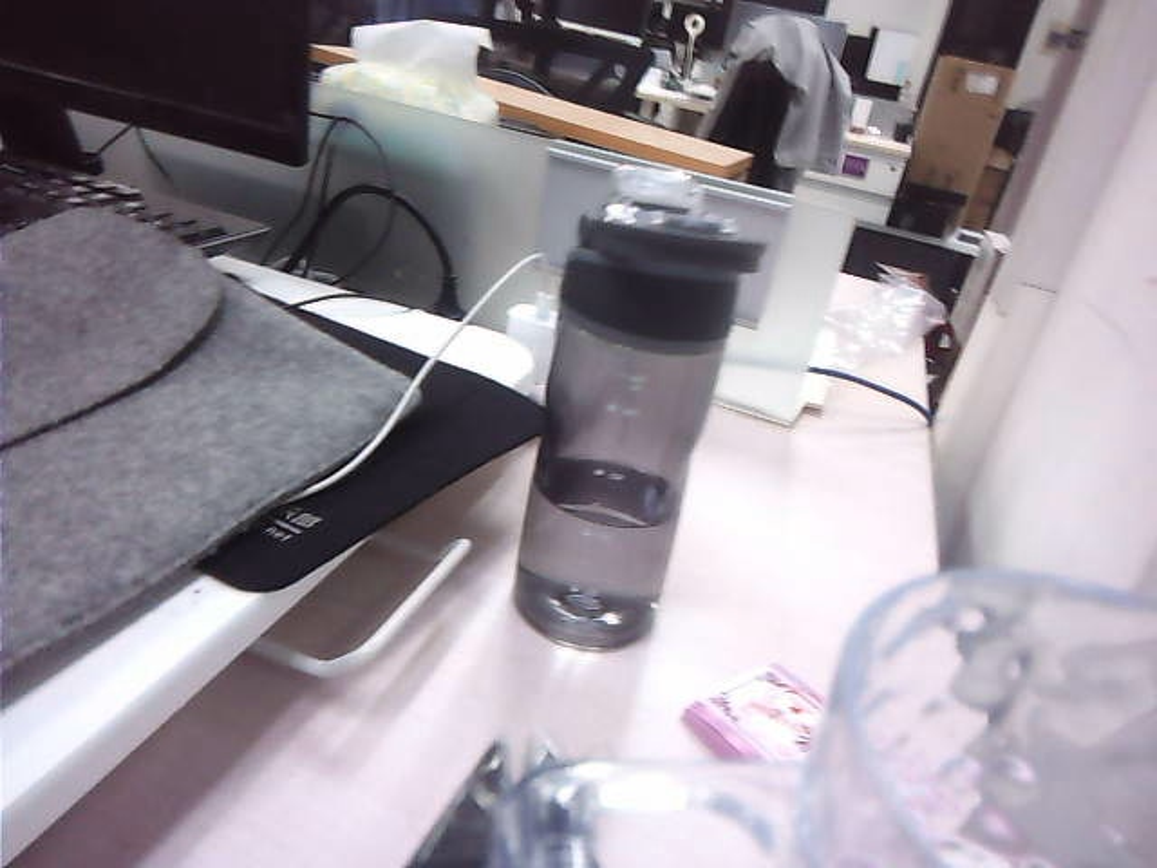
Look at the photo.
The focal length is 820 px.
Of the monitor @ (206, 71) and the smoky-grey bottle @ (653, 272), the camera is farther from the monitor.
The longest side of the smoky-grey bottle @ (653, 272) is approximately 21 cm.
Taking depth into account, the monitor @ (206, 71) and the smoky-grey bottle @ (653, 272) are 33 cm apart.
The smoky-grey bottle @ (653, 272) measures 6 cm across.
